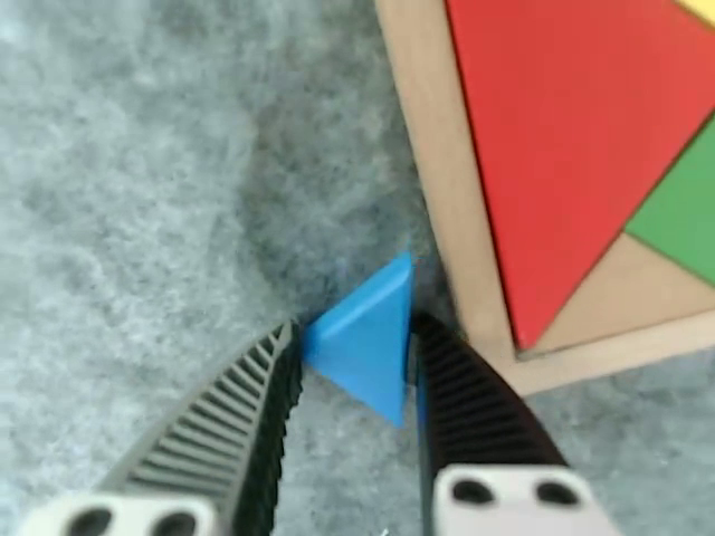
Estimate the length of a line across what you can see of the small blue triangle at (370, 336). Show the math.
Physical size ≈ 2.5 cm
Edges: (304, 333), (408, 339)
Apparent size = √((408 - 304)² + (339 - 333)²) = 104 px
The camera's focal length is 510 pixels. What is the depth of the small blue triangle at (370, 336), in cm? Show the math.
Distance from the camera = focal length · physical size / apparent size = 510 · 2.5 / 104 = 12.3 cm
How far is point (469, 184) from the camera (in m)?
0.10
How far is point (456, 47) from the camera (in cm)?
8.6
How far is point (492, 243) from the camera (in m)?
0.11
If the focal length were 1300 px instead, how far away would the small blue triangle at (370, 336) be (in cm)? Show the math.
Distance from the camera = focal length · physical size / apparent size = 1300 · 2.5 / 104 = 31.2 cm
